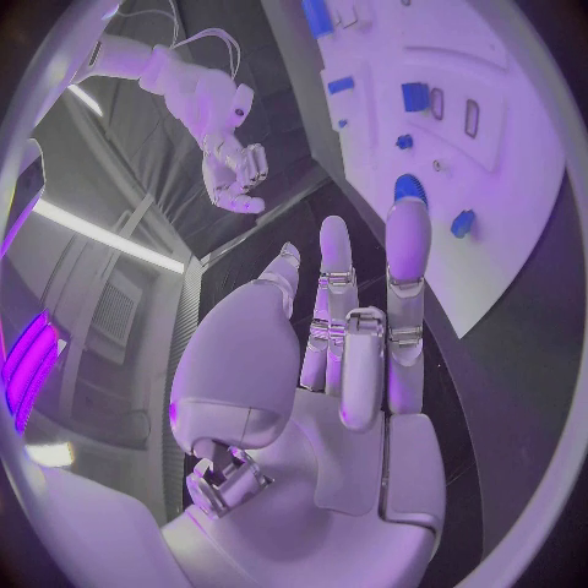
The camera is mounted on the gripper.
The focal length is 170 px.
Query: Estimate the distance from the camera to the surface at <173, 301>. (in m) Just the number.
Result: 1.61
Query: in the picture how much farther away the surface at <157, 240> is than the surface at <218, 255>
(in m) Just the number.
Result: 0.40
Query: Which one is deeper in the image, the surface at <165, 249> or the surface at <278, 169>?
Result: surface at <165, 249>
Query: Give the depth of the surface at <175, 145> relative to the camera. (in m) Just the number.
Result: 0.74
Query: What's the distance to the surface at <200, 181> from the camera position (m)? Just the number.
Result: 0.96
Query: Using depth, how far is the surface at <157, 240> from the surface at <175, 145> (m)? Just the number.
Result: 1.62
